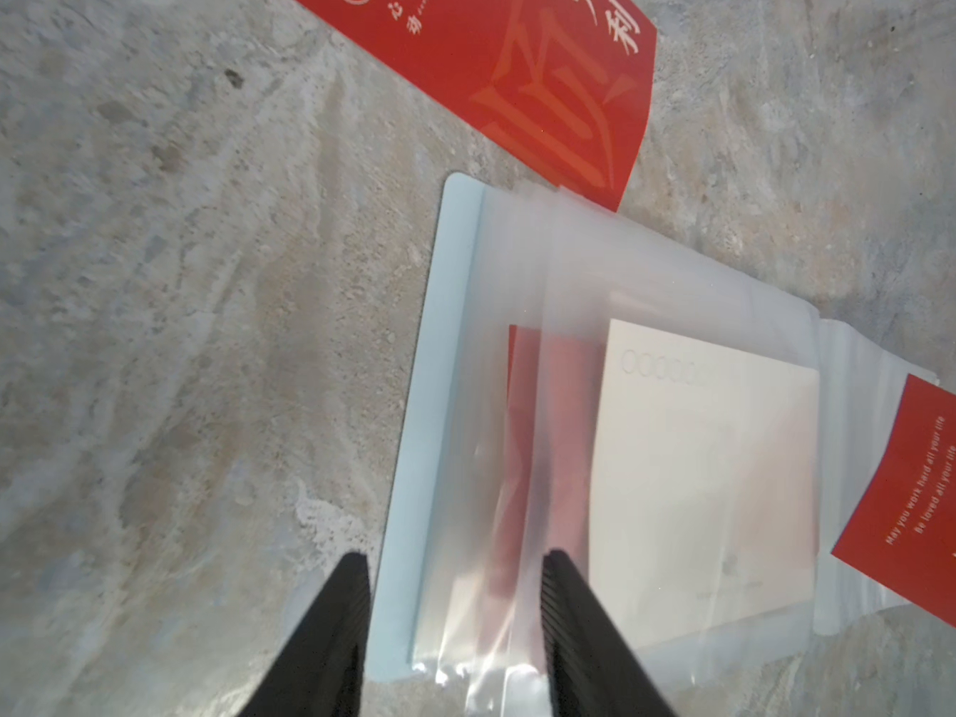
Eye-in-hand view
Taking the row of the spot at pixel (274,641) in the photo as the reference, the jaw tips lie above it.
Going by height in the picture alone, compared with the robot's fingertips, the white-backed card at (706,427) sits higher.
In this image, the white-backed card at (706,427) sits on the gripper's right.
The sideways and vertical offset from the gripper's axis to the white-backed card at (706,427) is 3.6 inches to the right and 1.2 inches down.
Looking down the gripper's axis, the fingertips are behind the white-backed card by 2.9 inches.
